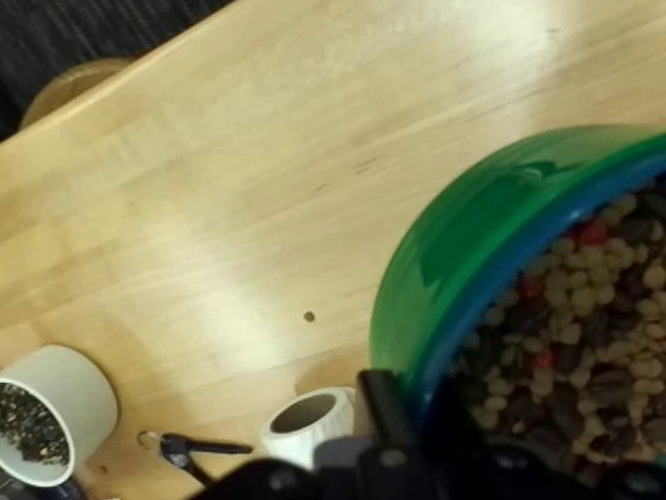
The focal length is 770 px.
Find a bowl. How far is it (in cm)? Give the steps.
Position in the image: (53, 374)
Opposite edges: (3, 371), (88, 456)
Span in pixels = sqrt((88 - 3)^2 + (456 - 371)^2) = 120 px
Real span ≈ 7.7 cm
Depth = focal length * real span / span in pixels = 770 * 7.7 / 120 = 49.4 cm
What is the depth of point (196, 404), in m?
0.51
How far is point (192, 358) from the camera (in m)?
0.49
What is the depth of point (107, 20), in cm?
163.7
